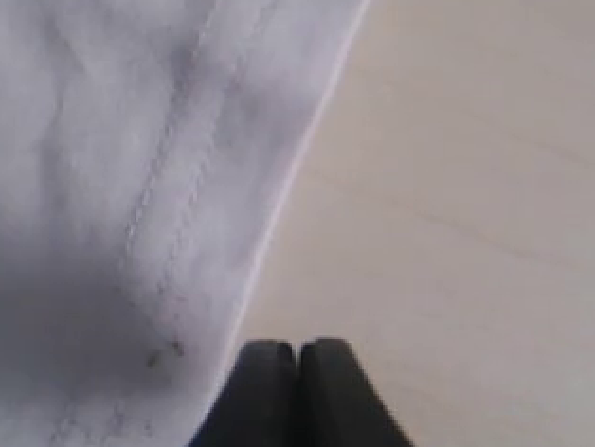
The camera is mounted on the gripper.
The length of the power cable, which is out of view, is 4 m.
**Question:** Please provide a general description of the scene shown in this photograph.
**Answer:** A pale, whitish-grey fabric with lines of stitching covers the left side of the view, resting on a light beige surface with faint grain-like lines. The dark tips of a gripper are visible at the bottom edge. The image is somewhat blurred.

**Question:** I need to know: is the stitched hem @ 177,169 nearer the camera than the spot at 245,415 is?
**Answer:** No.

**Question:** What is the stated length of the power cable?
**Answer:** The stated length of the power cable is 4 m.

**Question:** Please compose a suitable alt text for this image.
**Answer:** A blurred close-up shows a dark gripper at the edge of a pale, stitched fabric lying on a light surface.

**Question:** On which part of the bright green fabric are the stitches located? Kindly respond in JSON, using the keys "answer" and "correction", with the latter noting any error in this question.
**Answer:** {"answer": "The stitches run roughly alongside the fabric's right edge.", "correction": "The fabric is not bright green; it is a pale whitish grey."}

